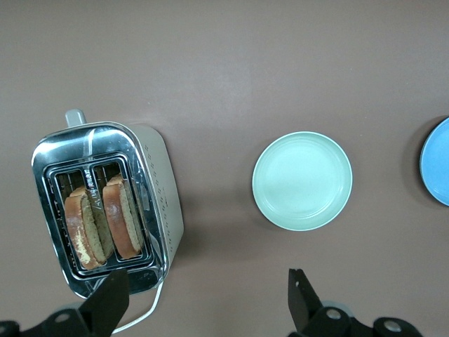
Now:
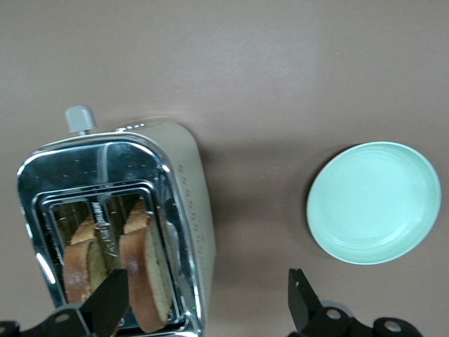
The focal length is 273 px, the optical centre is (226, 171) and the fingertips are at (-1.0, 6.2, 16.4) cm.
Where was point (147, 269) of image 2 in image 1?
[122, 209]
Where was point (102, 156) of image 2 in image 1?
[91, 137]
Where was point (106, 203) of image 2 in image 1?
[94, 170]
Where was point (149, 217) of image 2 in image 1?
[124, 179]
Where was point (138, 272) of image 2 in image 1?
[116, 211]
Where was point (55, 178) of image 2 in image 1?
[59, 154]
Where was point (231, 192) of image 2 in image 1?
[194, 180]
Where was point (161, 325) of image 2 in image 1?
[134, 253]
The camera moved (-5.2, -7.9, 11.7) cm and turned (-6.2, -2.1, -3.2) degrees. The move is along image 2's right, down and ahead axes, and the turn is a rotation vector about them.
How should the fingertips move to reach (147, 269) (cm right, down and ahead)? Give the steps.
Match in image 1: (122, 209)
Lens distortion: small
Without the rotation = (122, 209) rotated by (6.2, 2.1, 3.2) degrees = (133, 173)
Parallax in y = 173 − 269 = -96 px
Pixels from centre = 173 − 171 = 2 px
Depth = (focal length × move down − pixels from centre × move ahead) / parallax = (273 × (-7.9) − 2 × 11.7) / (-96) = (-2156.7 − 23.4) / (-96) = -2180.1 / (-96) = 22.7 cm
Right of the camera = (x − centre x) × depth / focal length = (147 − 226) × 22.7 / 273 = -6.6 cm
Down from the camera = (y − centre y) × depth / focal length = (269 − 171) × 22.7 / 273 = 8.1 cm
From the fingertips = (right, down, depth) − fingertips = (-6.6, 8.1, 22.7) − (-1.0, 6.2, 16.4) = (-5.6, 1.9, 6.3) cm
Is that point where the fingertips would close? no
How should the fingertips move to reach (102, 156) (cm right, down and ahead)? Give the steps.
Match in image 1: (91, 137)
Lens distortion: small
Without the rotation = (91, 137) rotated by (6.2, 2.1, 3.2) degrees = (104, 100)
Parallax in y = 100 − 156 = -56 px
Pixels from centre = 100 − 171 = -71 px
Depth = (focal length × move down − pixels from centre × move ahead) / parallax = (273 × (-7.9) − (-71) × 11.7) / (-56) = (-2156.7 − (-830.7)) / (-56) = -1326 / (-56) = 23.7 cm
Right of the camera = (x − centre x) × depth / focal length = (102 − 226) × 23.7 / 273 = -10.8 cm
Down from the camera = (y − centre y) × depth / focal length = (156 − 171) × 23.7 / 273 = -1.3 cm
From the fingertips = (right, down, depth) − fingertips = (-10.8, -1.3, 23.7) − (-1.0, 6.2, 16.4) = (-9.8, -7.5, 7.3) cm
Is that point where the fingertips would close? no
